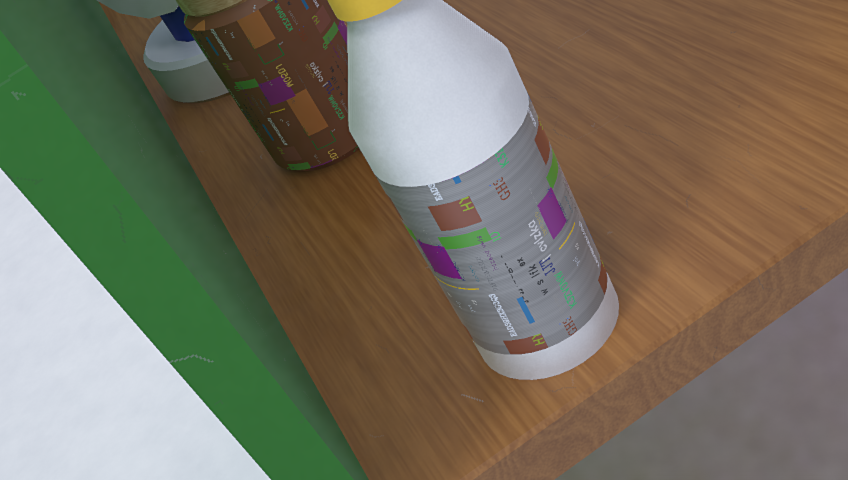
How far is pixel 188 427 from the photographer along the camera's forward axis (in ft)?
4.710

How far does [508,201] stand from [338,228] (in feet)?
0.646

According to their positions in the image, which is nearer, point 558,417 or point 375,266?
point 558,417

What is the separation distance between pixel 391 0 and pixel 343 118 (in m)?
0.248

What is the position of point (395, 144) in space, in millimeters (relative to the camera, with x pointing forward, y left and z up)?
(323, 9, 30)

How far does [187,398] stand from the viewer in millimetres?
1485

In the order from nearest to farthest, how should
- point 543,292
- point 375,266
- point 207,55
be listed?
point 543,292 < point 375,266 < point 207,55

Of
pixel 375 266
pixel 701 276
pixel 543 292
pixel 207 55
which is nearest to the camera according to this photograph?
pixel 543 292

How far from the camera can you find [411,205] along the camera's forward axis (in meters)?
0.342

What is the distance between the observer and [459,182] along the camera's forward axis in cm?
32.9

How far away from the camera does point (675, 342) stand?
0.380 meters

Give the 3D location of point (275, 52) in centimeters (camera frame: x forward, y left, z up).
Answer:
(52.0, 7.5, 9.5)

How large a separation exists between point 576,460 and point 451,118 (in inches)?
5.83

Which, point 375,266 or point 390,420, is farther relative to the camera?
point 375,266

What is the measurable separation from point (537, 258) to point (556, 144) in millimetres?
152

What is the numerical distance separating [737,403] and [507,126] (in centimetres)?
83.7

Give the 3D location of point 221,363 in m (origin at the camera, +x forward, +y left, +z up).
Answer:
(0.292, 0.058, -0.035)

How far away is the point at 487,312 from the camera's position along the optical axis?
369 millimetres

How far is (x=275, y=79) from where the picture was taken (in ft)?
1.735

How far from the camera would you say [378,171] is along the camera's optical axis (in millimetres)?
341

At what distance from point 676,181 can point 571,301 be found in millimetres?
99

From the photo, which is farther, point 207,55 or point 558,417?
point 207,55

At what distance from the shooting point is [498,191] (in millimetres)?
335
